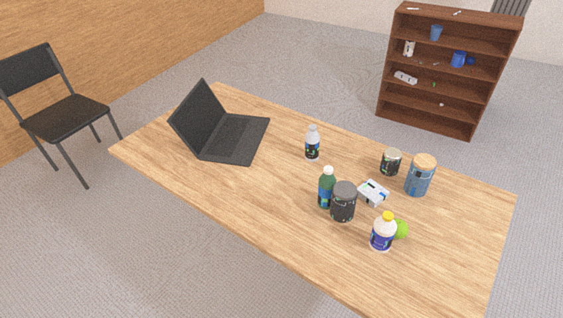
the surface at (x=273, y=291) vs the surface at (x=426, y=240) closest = surface at (x=426, y=240)
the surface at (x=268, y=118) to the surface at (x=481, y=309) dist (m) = 1.04
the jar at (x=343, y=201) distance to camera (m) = 1.00
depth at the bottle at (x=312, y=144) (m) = 1.23
